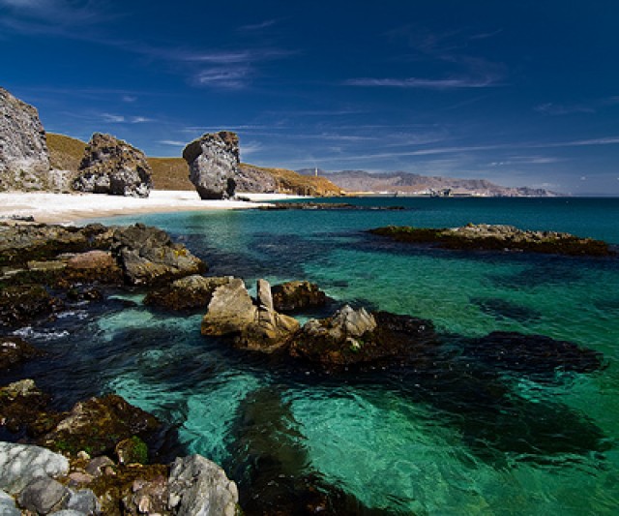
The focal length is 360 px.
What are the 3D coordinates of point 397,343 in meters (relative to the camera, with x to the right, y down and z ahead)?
(3.30, 3.21, 13.65)

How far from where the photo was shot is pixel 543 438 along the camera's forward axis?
884 centimetres

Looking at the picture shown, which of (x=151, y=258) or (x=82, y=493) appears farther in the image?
(x=151, y=258)

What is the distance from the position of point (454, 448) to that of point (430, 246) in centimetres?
3223

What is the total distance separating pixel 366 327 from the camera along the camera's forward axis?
13641mm

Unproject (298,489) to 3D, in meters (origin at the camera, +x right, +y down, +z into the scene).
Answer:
(-0.22, 4.67, 7.31)

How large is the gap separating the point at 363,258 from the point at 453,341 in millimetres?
19018

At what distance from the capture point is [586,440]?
8.78 metres

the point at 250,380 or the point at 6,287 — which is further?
the point at 6,287

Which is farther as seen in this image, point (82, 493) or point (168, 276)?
point (168, 276)

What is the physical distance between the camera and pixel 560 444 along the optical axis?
8.61m

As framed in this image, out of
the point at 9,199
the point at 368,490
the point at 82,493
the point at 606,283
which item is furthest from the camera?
the point at 9,199

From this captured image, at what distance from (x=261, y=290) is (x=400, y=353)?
6111 millimetres

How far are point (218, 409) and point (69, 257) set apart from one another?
24.3 metres

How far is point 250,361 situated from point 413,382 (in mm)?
5613

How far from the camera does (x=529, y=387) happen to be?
1106 centimetres

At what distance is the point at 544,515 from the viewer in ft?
22.1

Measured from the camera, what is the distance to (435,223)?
73250 millimetres

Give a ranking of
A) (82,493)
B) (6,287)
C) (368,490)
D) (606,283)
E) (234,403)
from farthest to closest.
(606,283) → (6,287) → (234,403) → (368,490) → (82,493)

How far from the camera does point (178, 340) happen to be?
14.8 meters

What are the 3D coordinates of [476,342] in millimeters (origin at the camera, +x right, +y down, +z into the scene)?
(6591, 3324, 14289)

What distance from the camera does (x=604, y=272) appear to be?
86.9ft

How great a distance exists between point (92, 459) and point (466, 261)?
98.2ft
